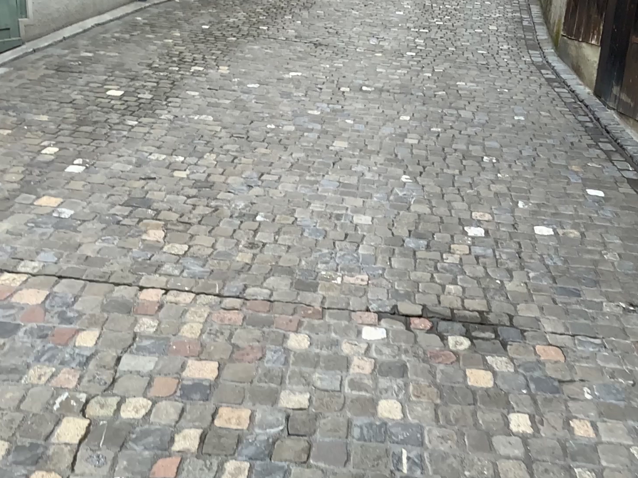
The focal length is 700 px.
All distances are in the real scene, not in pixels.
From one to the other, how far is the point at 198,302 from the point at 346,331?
0.56 metres

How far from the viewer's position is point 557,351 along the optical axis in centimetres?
250

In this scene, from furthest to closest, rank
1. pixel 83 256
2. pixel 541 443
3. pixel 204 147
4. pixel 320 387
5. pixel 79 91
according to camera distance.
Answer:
pixel 79 91 → pixel 204 147 → pixel 83 256 → pixel 320 387 → pixel 541 443

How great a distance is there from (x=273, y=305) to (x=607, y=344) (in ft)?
4.04

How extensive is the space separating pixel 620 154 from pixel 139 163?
3038 millimetres

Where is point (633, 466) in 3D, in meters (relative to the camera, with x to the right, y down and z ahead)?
(0.90, 0.65, 2.00)

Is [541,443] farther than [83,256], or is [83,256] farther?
[83,256]

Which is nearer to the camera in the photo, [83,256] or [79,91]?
[83,256]

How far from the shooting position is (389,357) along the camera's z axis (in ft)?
7.83

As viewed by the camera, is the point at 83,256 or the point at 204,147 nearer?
the point at 83,256

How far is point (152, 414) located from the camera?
207 centimetres

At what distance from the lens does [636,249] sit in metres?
3.30

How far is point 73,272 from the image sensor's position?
275cm

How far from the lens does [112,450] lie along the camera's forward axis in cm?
193

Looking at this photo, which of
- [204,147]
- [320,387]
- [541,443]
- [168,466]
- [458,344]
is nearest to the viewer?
[168,466]

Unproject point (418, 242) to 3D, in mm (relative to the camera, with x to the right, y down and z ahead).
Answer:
(459, 18, 3203)

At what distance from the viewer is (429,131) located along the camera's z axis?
4634 millimetres

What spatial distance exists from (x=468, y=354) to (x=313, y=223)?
3.72 feet

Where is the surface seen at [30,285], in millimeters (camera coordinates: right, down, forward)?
(-1076, 174, 2647)

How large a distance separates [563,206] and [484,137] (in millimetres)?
1049

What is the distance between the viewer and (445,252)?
3.14 metres

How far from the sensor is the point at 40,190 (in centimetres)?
340

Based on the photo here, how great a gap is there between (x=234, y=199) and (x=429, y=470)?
6.17 feet
